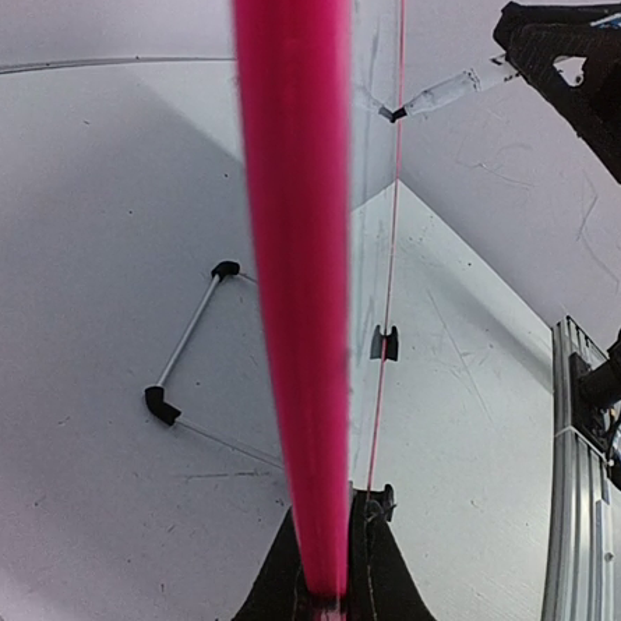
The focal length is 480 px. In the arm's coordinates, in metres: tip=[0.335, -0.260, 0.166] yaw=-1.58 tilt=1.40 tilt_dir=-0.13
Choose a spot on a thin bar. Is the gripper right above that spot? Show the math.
Thin bar: pixel (186, 338)
Spot straight below the gripper: (145, 612)
Error right in the picture ≈ -0.016 m (as if seen from straight overhead; perspective puts the point's pixel right of the landing spot)
Error up in the picture ≈ 0.181 m
Picture right, in the arm's axes = (cos(yaw), sin(yaw)) = (cos(-1.58), sin(-1.58)) = (-0.009, -1.000)
Picture up, in the arm's axes = (-sin(yaw), cos(yaw)) = (1.000, -0.009)
Move = error right * picture right + error up * picture up = -0.016 * (-0.009, -1.000) + 0.181 * (1.000, -0.009) = (0.181, 0.014) m
Goal = tip + move = (0.335, -0.260) + (0.181, 0.014) = (0.516, -0.246) m
Distance to move = sqrt(0.181^2 + 0.014^2) = 0.182 m
Lined up (within 0.02 m)? 0.182 >= 0.02, so no
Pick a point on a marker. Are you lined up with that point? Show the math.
Marker: pixel (440, 92)
Spot straight below the gripper: (145, 612)
Error right in the picture ≈ 0.003 m
Error up in the picture ≈ 0.129 m
Picture right, in the arm's axes = (cos(yaw), sin(yaw)) = (cos(-1.58), sin(-1.58)) = (-0.009, -1.000)
Picture up, in the arm's axes = (-sin(yaw), cos(yaw)) = (1.000, -0.009)
Move = error right * picture right + error up * picture up = 0.003 * (-0.009, -1.000) + 0.129 * (1.000, -0.009) = (0.129, -0.004) m
Goal = tip + move = (0.335, -0.260) + (0.129, -0.004) = (0.464, -0.264) m
Distance to move = sqrt(0.129^2 + (-0.004)^2) = 0.129 m
Lined up (within 0.02 m)? 0.129 >= 0.02, so no
